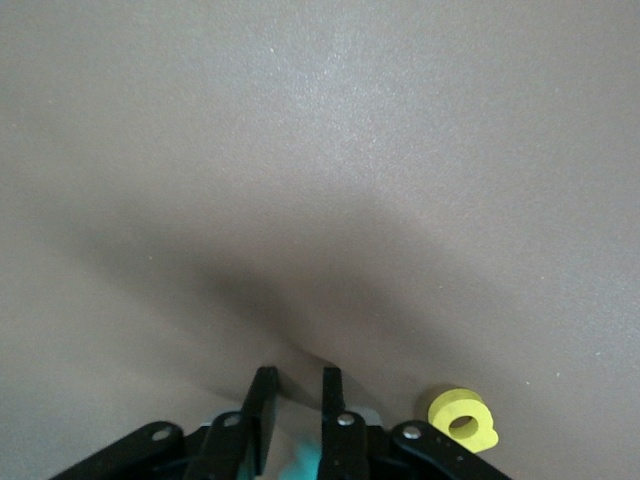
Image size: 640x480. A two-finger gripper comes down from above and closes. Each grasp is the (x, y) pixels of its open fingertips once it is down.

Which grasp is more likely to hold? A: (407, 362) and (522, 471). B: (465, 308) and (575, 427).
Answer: A

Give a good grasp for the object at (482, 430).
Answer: [[438, 450], [498, 377]]

